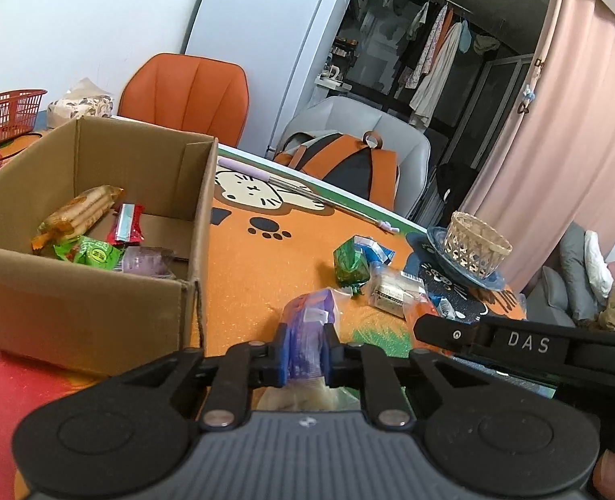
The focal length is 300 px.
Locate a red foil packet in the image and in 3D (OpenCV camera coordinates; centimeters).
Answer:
(126,228), at (-15.9, -2.0, 22.9)

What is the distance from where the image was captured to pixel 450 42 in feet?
6.084

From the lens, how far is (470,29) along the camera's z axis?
194.4 cm

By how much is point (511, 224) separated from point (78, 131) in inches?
75.85

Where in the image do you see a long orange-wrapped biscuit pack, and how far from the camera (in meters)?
(78,214), 0.195 meters

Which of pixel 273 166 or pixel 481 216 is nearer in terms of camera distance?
pixel 273 166

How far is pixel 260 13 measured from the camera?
2.833 feet

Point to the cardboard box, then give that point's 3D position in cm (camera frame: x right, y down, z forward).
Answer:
(88, 309), at (-9.8, 2.5, 10.6)

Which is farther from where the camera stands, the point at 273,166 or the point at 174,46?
the point at 174,46

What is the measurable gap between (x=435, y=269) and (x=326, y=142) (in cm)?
54.6

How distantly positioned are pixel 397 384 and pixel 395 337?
220 millimetres

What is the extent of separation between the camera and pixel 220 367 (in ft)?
0.272

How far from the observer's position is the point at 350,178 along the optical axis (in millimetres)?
779

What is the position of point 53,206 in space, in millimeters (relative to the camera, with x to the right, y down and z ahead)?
(-241, -43, 207)

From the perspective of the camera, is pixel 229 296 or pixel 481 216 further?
pixel 481 216

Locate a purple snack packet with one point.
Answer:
(309,333)

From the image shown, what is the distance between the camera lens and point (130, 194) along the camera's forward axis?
26.1 cm

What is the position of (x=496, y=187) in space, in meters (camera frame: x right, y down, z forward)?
(1.052, -0.353, 1.408)

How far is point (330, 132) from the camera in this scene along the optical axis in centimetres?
88.5

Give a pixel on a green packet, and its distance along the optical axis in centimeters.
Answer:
(94,252), 18.6 centimeters

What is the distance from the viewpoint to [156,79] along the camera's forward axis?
2.813ft

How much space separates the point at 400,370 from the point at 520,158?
5.742ft
